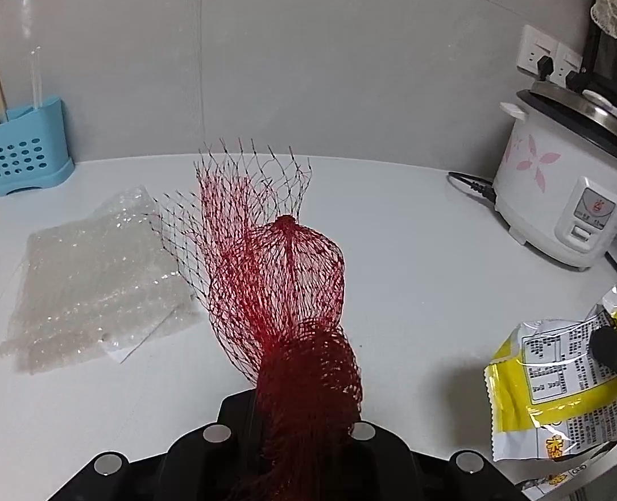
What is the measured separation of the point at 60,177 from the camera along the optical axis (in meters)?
0.445

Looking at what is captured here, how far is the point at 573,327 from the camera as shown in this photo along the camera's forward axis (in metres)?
0.150

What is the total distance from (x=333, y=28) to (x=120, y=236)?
1.325ft

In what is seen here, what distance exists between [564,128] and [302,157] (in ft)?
1.328

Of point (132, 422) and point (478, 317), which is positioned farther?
point (478, 317)

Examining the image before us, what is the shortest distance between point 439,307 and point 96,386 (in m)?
0.322

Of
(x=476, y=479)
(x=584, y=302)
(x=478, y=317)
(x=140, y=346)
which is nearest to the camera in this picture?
(x=476, y=479)

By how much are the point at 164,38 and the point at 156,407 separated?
0.475 m

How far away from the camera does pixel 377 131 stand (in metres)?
0.553

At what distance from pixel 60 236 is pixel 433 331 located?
0.416 metres

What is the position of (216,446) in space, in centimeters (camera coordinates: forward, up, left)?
(7.0, -4.5, 2.1)

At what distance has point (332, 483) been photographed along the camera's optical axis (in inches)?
2.70

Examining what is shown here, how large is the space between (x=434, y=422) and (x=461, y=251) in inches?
9.67

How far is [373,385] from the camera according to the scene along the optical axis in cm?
25.7

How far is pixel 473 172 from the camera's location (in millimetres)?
616

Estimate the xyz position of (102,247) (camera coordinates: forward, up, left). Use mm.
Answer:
(331, 8, 221)

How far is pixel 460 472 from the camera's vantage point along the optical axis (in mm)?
60

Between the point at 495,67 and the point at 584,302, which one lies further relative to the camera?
the point at 495,67

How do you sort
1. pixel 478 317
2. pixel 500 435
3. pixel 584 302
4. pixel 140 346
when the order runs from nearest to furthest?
1. pixel 500 435
2. pixel 140 346
3. pixel 478 317
4. pixel 584 302

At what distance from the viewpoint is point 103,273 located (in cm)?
30.4

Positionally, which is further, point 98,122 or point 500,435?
point 98,122

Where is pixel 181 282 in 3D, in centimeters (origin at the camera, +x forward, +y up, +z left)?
(31.6, -2.9, 12.1)

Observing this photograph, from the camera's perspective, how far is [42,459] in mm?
161
